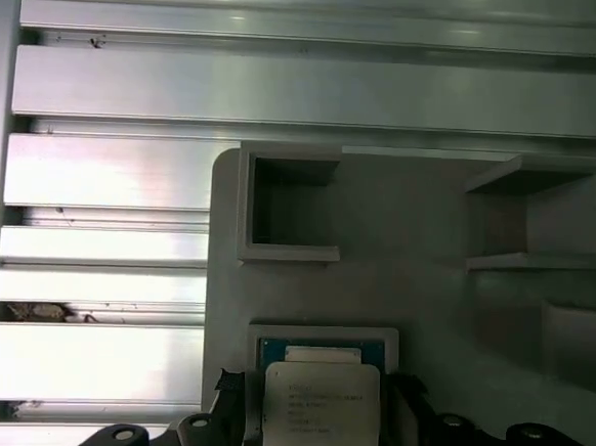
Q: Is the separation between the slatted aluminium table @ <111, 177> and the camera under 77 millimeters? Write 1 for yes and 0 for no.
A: 0
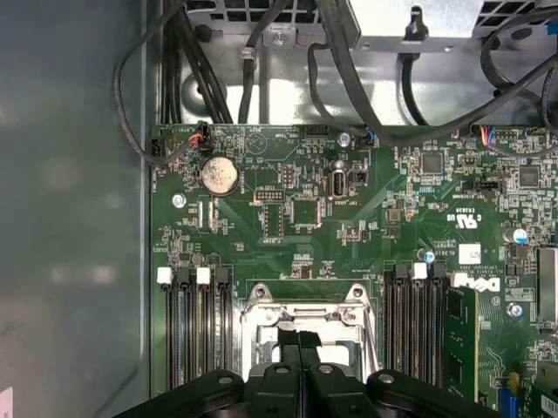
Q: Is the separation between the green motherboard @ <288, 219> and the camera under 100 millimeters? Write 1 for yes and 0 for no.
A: 0
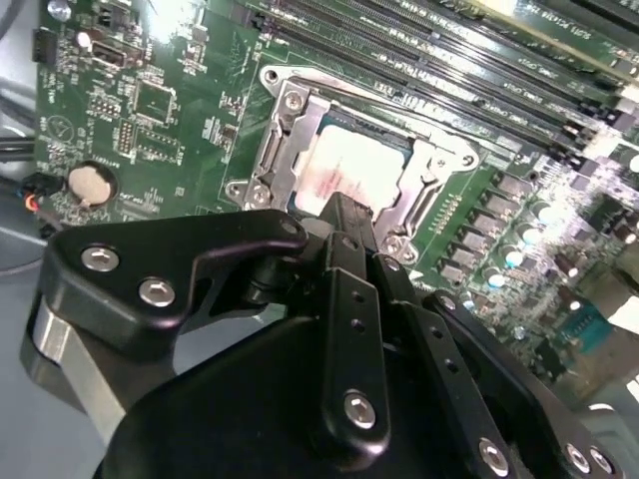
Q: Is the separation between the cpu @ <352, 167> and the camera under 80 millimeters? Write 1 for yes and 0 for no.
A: 0
